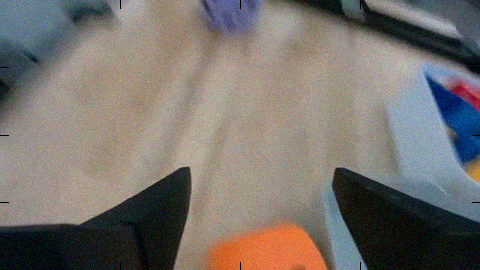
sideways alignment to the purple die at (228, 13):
left by 31 mm
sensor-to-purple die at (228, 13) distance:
375 mm
